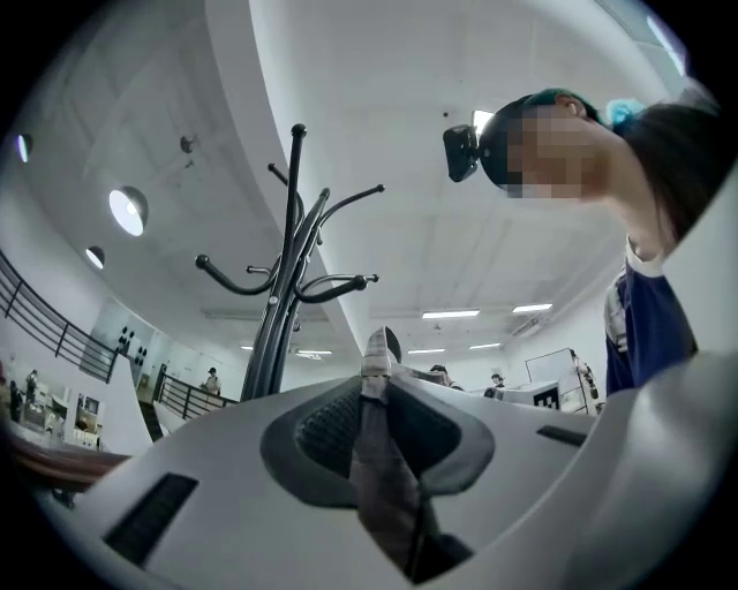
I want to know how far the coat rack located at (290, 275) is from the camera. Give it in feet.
0.8 feet.
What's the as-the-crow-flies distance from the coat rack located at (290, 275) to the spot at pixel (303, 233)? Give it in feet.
0.4 feet.
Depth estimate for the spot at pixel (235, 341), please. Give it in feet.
16.8 feet.
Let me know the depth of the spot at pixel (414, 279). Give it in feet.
12.3 feet.
